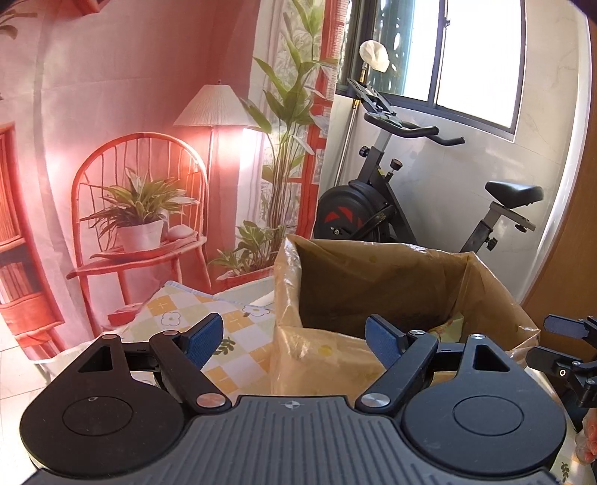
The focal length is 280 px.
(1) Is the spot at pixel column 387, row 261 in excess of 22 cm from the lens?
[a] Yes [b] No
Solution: [a] Yes
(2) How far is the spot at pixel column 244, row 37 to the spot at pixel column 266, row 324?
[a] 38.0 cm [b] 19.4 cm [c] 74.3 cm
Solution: [c] 74.3 cm
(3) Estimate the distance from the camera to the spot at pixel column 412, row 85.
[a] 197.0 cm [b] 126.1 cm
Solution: [b] 126.1 cm
